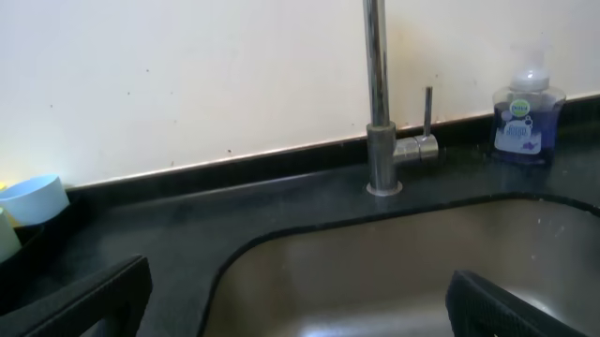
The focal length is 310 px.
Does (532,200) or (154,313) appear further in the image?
(532,200)

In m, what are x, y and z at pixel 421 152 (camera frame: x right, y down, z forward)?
(0.159, -0.025, 0.395)

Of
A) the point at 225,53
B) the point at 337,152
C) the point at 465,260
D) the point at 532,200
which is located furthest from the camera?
the point at 337,152

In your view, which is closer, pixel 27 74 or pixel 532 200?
pixel 532 200

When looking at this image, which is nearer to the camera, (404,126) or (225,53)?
(225,53)

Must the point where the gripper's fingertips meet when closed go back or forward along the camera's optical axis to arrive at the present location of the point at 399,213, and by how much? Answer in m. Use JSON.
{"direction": "forward", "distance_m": 0.265}

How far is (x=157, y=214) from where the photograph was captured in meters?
0.474

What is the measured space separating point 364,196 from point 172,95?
315mm

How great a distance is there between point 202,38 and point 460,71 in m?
0.382

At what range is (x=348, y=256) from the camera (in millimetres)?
381

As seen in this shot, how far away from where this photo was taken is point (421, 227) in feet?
1.210

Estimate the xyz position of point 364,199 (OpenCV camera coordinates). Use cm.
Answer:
(8.6, 3.7, 40.0)

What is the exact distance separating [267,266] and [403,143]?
23.1 cm

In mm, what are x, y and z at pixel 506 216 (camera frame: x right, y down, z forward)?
(248, 54, 363)

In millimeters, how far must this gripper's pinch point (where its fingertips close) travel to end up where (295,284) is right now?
317

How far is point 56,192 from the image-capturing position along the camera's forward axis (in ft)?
1.501

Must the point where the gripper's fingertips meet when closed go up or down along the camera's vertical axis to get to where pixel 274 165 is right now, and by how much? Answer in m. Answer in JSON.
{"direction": "up", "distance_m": 0.040}

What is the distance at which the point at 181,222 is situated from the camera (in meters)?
0.443

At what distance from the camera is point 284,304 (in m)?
0.384

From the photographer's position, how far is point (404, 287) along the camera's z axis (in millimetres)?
399

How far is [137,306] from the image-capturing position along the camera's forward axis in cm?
9.0

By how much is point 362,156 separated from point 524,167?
0.709ft

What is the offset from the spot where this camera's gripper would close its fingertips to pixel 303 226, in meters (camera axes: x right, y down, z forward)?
(0.006, 0.036, 0.277)

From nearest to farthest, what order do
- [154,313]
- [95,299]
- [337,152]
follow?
[95,299] < [154,313] < [337,152]

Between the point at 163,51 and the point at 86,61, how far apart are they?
0.370 feet

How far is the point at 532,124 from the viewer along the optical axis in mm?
399

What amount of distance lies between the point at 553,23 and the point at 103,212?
749 millimetres
